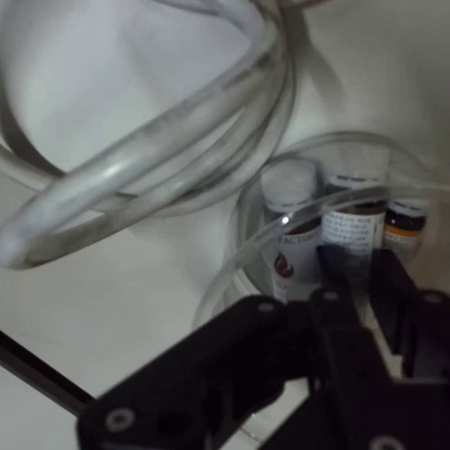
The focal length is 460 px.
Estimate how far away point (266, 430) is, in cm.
27.6
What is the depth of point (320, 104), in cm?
17.6
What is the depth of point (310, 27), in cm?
16.2
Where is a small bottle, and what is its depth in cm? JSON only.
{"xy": [404, 227], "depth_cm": 16.7}
